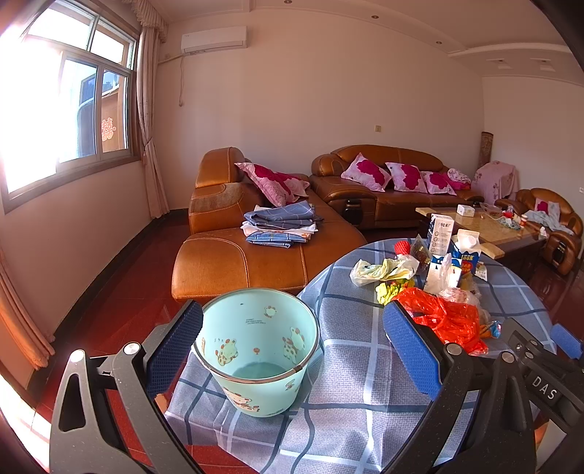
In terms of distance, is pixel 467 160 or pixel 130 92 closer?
pixel 130 92

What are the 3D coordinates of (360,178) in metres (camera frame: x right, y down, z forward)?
(0.712, -0.638, 2.225)

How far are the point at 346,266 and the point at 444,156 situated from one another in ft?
11.762

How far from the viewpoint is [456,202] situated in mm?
2119

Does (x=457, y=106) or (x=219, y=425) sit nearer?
(x=219, y=425)

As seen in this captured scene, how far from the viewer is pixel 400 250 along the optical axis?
19.91 inches

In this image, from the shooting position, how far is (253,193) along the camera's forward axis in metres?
1.509

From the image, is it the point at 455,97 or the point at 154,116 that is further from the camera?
the point at 455,97

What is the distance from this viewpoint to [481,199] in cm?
221.5

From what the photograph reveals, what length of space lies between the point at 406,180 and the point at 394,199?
51.3 cm

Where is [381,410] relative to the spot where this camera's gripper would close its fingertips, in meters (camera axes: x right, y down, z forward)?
(0.109, 0.173, 0.069)

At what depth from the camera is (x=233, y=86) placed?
218.8 cm

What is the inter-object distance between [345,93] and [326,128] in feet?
1.886

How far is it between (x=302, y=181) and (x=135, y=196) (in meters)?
1.797

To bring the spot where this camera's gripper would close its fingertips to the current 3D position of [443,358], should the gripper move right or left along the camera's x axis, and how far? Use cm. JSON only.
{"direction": "right", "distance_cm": 5.8}

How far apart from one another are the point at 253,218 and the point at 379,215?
137.7 cm

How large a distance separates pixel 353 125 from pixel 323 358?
9.641ft

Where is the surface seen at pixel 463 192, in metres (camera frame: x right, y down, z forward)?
(2.238, -0.615, 2.294)

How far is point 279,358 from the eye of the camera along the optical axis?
498 millimetres

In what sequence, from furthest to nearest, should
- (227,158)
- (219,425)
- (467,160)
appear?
(467,160) → (227,158) → (219,425)

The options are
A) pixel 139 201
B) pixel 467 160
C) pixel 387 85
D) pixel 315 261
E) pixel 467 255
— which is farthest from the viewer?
pixel 467 160

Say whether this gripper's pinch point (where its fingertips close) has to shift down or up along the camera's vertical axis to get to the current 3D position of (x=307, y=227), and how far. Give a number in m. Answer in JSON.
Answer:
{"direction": "up", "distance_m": 0.098}

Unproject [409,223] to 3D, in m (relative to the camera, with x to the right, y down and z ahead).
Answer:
(1.222, -0.165, 2.129)

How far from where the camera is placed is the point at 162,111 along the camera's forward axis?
83.13 inches

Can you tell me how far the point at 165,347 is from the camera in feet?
0.238

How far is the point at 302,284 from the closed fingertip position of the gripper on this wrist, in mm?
855

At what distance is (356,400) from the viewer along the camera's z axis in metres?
0.230
